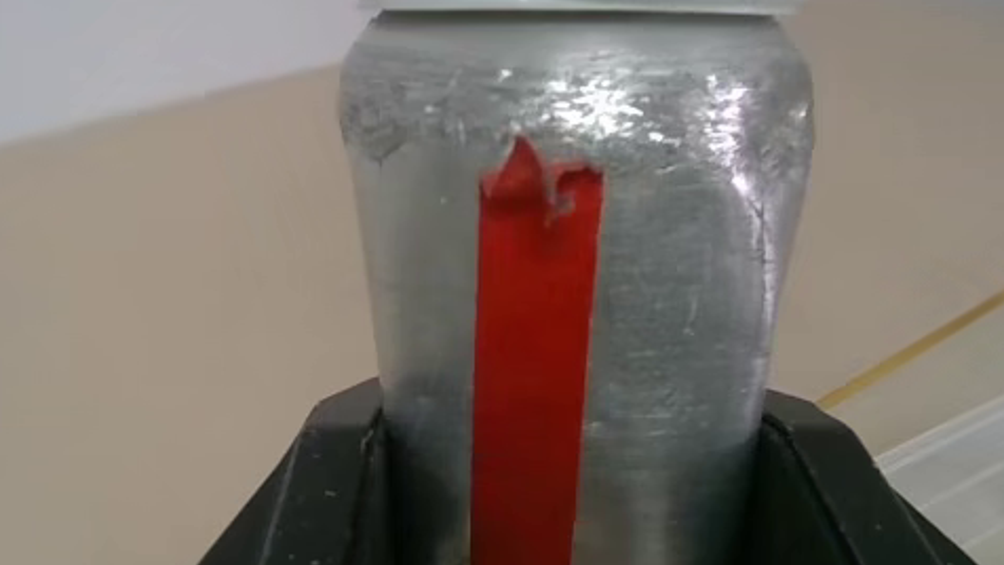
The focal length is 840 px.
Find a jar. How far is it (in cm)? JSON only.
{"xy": [574, 376], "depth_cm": 6.8}
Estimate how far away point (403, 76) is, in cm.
6.8
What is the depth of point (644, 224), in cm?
6.5
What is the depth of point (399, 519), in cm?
8.5
